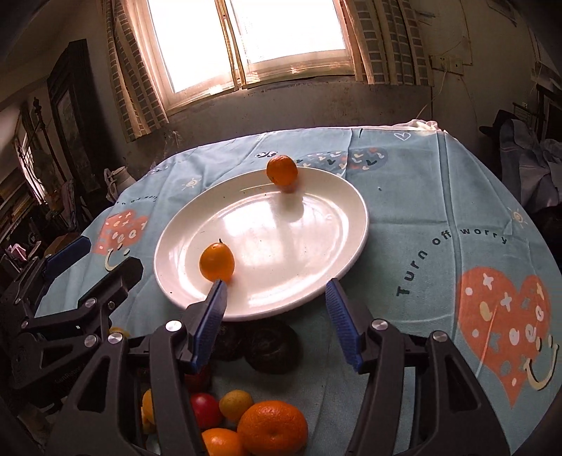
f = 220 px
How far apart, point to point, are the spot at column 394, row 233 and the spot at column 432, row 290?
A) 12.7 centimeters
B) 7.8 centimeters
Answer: B)
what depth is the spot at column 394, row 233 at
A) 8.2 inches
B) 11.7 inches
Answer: A)
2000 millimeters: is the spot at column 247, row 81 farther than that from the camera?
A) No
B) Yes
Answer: A)
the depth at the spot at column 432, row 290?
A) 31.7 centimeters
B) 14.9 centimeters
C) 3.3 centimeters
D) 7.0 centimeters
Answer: B)
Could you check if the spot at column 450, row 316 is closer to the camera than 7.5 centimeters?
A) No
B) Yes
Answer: A)
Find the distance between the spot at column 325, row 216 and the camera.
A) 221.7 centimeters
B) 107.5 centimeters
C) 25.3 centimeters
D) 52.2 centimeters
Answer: C)
